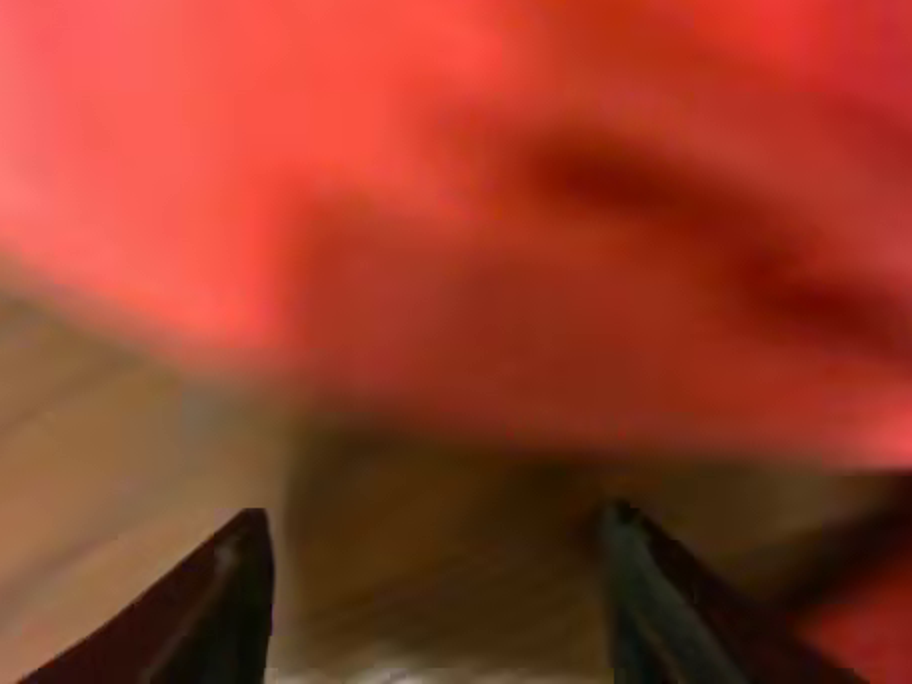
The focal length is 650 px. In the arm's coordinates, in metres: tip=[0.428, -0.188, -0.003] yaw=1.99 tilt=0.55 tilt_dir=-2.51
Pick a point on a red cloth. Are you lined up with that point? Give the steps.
Red cloth: at (497, 185)
Where the gripper would land: (438, 546)
Offset right in the picture ≈ 0.010 m
Offset up in the picture ≈ 0.058 m
Picture right, in the arm's axes = (cos(yaw), sin(yaw)) = (cos(1.99), sin(1.99)) = (-0.407, 0.913)
Picture up, in the arm's axes = (-sin(yaw), cos(yaw)) = (-0.913, -0.407)
Move = offset right × picture right + offset up × picture up = 0.010 × (-0.407, 0.913) + 0.058 × (-0.913, -0.407) = (-0.057, -0.014) m
New position = tip + move = (0.428, -0.188) + (-0.057, -0.014) = (0.371, -0.202) m
Length of the move = √((-0.057)² + (-0.014)²) = 0.059 m
Lined up (within 0.02 m)? 0.059 ≥ 0.02, so no
